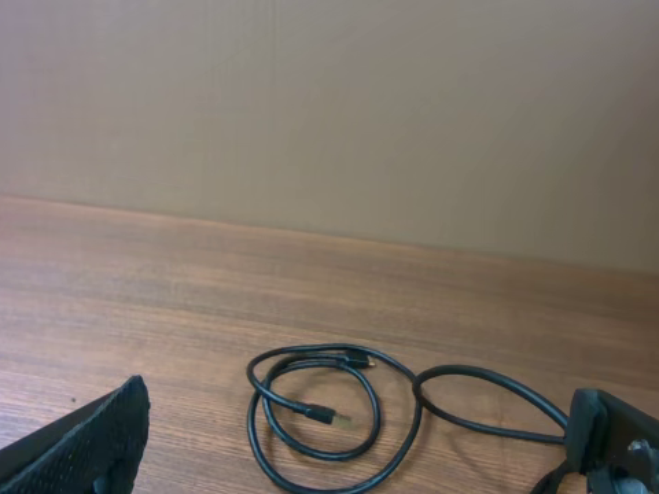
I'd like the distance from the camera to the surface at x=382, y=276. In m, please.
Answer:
0.538
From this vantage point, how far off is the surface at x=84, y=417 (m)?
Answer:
0.078
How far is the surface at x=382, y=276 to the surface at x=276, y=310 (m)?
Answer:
0.142
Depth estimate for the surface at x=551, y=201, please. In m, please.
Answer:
0.566
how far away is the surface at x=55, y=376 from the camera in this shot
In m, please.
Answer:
0.369
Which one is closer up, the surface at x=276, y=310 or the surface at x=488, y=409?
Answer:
surface at x=488, y=409
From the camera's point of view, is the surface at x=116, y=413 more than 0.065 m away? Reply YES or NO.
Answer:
YES
